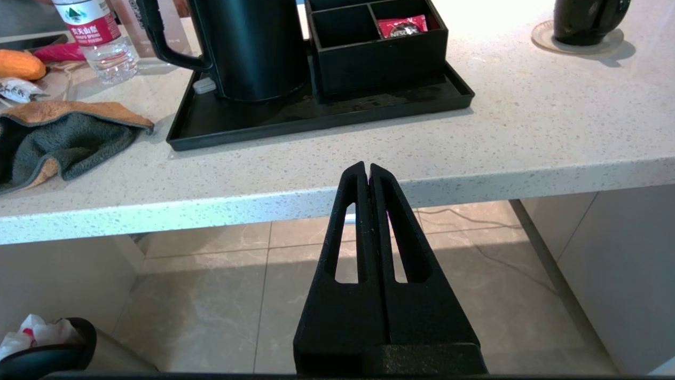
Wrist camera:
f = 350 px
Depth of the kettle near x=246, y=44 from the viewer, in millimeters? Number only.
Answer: 411
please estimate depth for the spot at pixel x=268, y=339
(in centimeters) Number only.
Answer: 112.5
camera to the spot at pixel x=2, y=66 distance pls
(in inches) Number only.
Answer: 21.3
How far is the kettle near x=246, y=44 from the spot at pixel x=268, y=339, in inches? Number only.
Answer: 38.6
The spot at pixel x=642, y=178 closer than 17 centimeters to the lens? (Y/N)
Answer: N
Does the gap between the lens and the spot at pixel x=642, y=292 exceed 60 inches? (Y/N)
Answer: N
